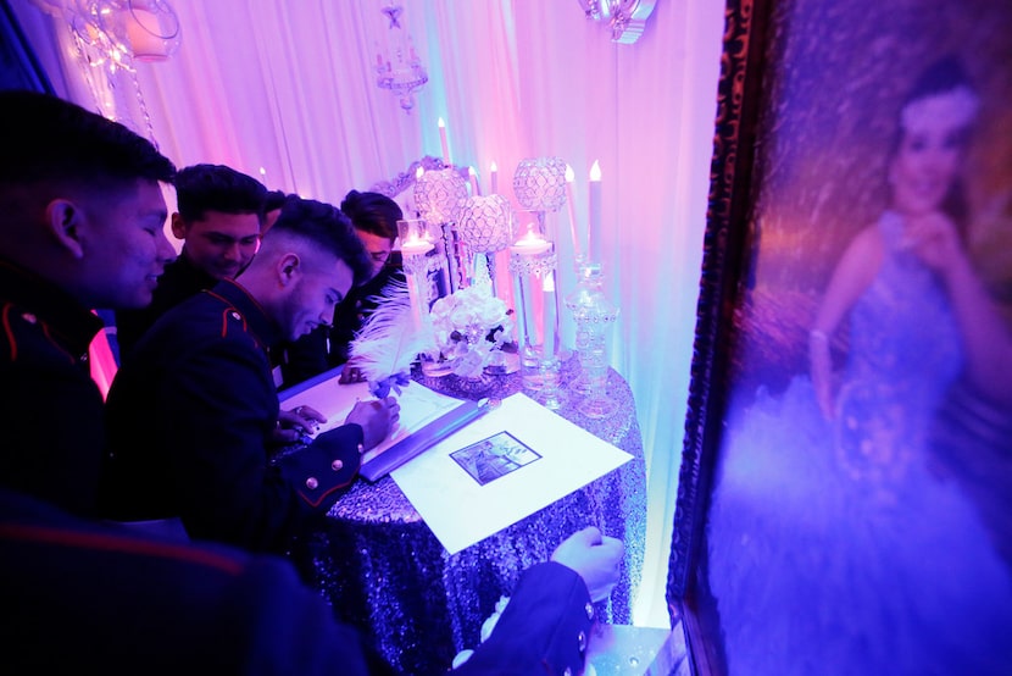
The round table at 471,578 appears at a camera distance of 89.3 centimetres.
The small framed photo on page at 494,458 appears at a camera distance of 95.0 centimetres.
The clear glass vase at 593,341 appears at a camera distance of 105.3 centimetres.
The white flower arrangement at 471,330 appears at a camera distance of 119.2 centimetres.
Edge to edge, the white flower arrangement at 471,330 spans 21.1 centimetres.
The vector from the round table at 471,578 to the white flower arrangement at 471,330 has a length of 54.8 centimetres.
